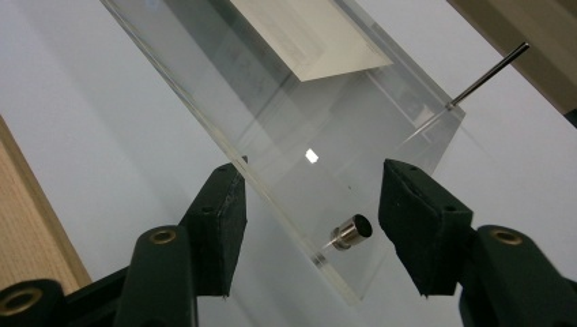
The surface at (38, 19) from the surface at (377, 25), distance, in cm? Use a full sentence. The distance from the surface at (38, 19) to the surface at (377, 25) is 25.9 cm.
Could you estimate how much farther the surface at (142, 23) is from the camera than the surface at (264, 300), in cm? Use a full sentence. The depth of the surface at (142, 23) exceeds that of the surface at (264, 300) by 3.7 cm.
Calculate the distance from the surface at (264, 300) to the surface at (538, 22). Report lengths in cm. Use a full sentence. The distance separating the surface at (264, 300) and the surface at (538, 22) is roughly 148.6 cm.
